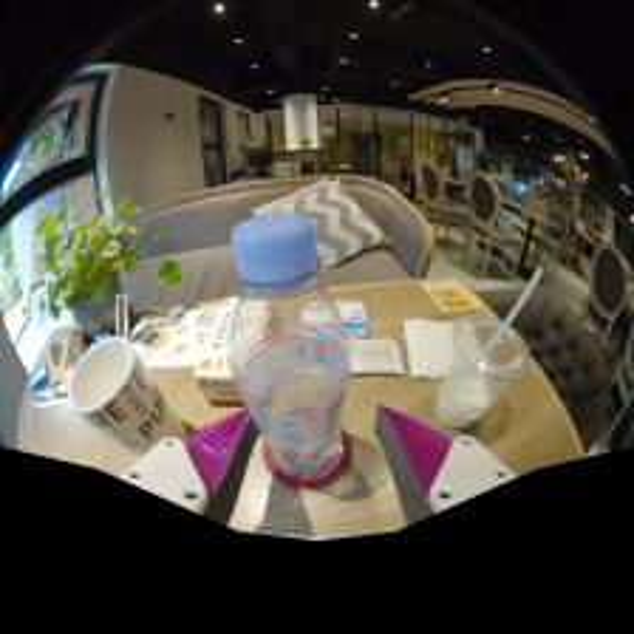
Could you figure out which of the point at x=479, y=154 and the blue cap at pixel x=275, y=250 is farther away?
(A) the point at x=479, y=154
(B) the blue cap at pixel x=275, y=250
Answer: (A)
Camera-to-white mug at pixel x=120, y=392 range?
(A) 0.130 m
(B) 0.089 m
(C) 0.191 m
Answer: (A)
Find the distance between the blue cap at pixel x=275, y=250 and the point at x=457, y=420.
(A) 0.253 m
(B) 0.135 m
Answer: (A)
What depth does the camera see the striped cushion at pixel x=341, y=216 at?
(A) 0.555 m
(B) 1.029 m
Answer: (B)
What distance separates the striped cushion at pixel x=341, y=216 from the white mug at pixel x=120, y=392?
(A) 4.113 m
(B) 1.054 m
(C) 0.534 m
(D) 2.082 m
Answer: (B)
